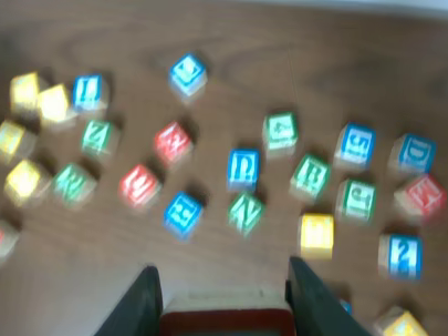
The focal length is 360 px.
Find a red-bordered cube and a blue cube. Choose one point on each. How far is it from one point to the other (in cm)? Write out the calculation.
Red-bordered cube: pixel (174, 143), depth ≈ 38.1 cm
Blue cube: pixel (242, 166), depth ≈ 37.0 cm
Gap across the image ≈ 7.6 cm
Depth gap = 38.1 - 37.0 = 1.1 cm
Total distance = √(gap across the image² + depth gap²) = √(7.6² + 1.1²) = 7.7 cm
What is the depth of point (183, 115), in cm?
41.8
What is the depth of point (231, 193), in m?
0.396
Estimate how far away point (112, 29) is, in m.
0.447
